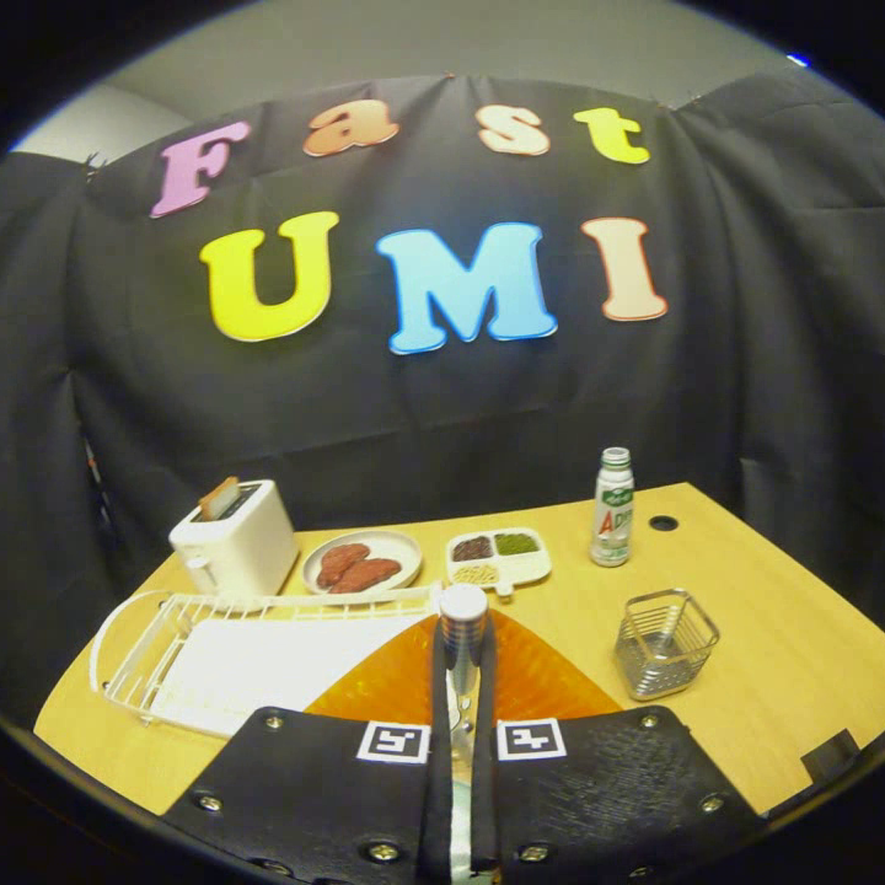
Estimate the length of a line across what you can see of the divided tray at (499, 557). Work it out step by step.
Physical size ~ 15.2 cm
Edges: (446, 569), (549, 556)
Size in pixels = sqrt((549 - 446)**2 + (569 - 556)**2) = 104 px
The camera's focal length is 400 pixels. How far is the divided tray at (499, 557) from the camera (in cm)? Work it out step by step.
Depth = focal length * physical size / size in pixels = 400 * 15.2 / 104 = 58.5 cm
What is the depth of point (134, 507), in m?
0.73
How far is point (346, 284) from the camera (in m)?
0.71
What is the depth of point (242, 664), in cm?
38.2
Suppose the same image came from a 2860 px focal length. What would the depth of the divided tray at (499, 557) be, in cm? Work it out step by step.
Depth = focal length * physical size / size in pixels = 2860 * 15.2 / 104 = 418.0 cm
